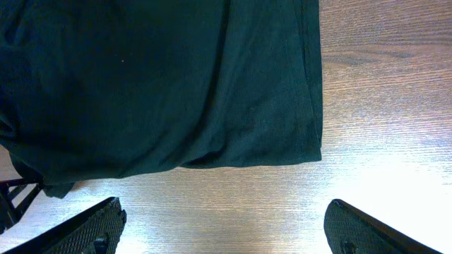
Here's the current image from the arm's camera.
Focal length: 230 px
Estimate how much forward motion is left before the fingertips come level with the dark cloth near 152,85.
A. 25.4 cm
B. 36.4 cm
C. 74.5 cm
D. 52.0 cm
A.

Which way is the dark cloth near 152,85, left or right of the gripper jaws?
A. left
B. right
A.

